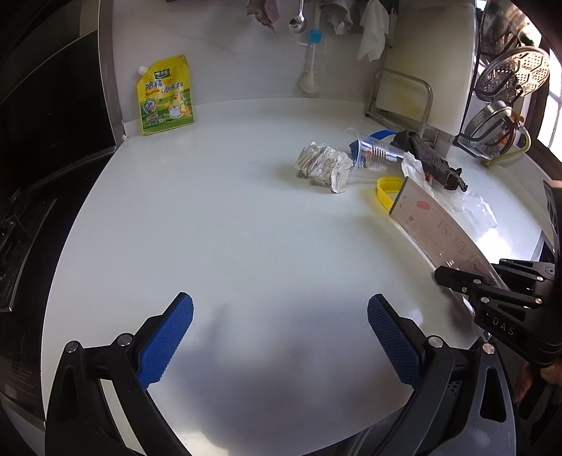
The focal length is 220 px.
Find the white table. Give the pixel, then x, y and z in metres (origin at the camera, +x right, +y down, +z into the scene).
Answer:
[245,227], at (-0.034, -0.001, 0.206)

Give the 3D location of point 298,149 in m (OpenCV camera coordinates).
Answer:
(0.028, -0.129, 0.340)

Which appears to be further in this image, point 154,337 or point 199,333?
point 199,333

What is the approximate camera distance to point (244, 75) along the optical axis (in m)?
0.42

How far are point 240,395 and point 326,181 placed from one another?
0.766 feet

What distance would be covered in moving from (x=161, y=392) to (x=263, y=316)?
0.307 ft

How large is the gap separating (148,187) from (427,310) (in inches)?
13.57

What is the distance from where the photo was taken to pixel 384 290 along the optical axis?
0.535 ft

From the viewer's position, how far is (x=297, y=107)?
19.82 inches

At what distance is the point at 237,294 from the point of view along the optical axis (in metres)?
0.16

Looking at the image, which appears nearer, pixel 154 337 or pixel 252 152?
pixel 154 337

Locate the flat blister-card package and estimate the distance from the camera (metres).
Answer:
[435, 223], 0.172 metres

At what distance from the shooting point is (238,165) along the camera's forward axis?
0.29 m

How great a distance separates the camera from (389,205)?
0.23 meters

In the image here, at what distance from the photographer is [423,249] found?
0.19 meters

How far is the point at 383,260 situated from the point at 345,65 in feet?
1.78

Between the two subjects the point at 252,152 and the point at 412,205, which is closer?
the point at 412,205

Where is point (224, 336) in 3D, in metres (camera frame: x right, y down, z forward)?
(-0.039, 0.074, 0.132)

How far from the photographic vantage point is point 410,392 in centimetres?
10.0
